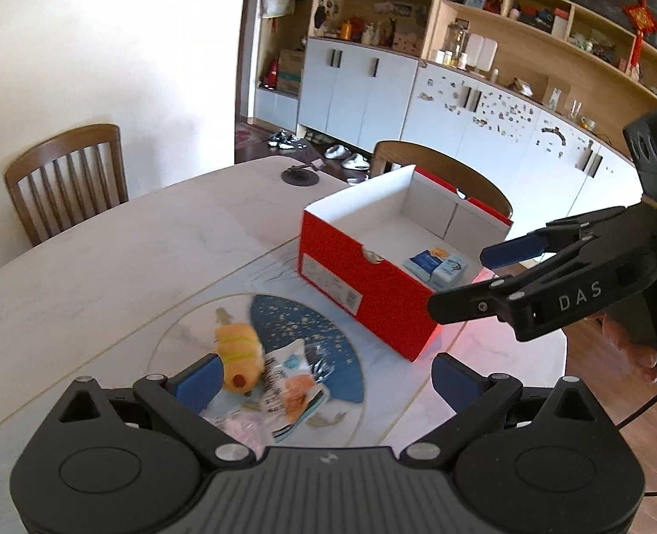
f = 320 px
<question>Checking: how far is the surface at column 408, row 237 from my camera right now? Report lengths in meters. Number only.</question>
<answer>0.56</answer>
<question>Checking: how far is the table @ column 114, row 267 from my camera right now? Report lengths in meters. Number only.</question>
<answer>0.41</answer>
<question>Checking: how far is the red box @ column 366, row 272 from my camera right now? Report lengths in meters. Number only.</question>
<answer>0.36</answer>
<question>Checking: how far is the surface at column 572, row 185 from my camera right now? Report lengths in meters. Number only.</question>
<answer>1.44</answer>
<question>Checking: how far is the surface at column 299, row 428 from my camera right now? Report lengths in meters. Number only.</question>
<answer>0.29</answer>
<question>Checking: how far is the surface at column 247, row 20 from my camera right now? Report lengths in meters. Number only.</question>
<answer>2.29</answer>
